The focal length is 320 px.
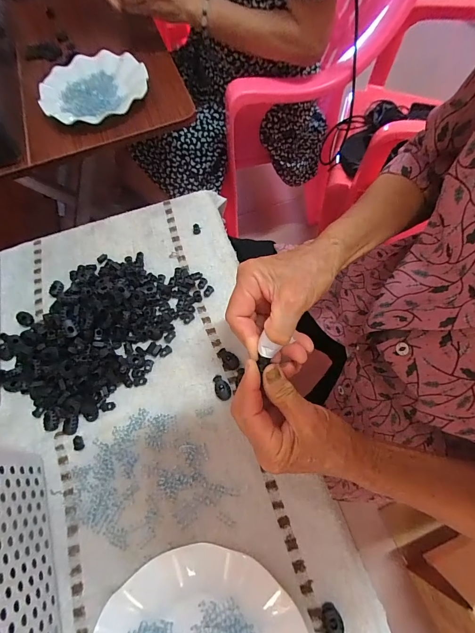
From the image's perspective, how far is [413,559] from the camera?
0.642 meters

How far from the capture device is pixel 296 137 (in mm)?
759

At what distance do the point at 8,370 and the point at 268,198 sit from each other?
0.909m

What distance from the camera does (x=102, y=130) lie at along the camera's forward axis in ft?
1.691

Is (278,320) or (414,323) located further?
(414,323)

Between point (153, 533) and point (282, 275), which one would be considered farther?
point (153, 533)

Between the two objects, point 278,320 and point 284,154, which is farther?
point 284,154

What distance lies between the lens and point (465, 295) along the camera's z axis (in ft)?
0.886

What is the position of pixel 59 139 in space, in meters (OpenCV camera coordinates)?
(-0.292, -0.291, 0.520)

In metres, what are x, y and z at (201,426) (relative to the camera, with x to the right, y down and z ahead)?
(-0.040, 0.122, 0.350)

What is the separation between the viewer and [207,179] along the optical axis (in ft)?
2.515

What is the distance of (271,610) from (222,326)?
0.274 m

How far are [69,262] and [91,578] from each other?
1.234 ft

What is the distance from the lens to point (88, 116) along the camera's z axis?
1.717 ft

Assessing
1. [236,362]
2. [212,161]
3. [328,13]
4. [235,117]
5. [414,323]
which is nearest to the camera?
[414,323]

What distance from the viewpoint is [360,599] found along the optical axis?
0.277 m

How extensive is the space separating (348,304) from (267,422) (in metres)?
0.231

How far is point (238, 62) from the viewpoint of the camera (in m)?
0.645

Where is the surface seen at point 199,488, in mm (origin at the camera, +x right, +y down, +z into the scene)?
(-39, 175, 323)

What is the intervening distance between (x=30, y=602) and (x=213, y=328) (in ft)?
0.968

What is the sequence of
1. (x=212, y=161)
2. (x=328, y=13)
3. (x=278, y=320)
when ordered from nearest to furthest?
(x=278, y=320) → (x=328, y=13) → (x=212, y=161)

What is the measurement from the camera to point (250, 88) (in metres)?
0.586

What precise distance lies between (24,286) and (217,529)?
15.82 inches
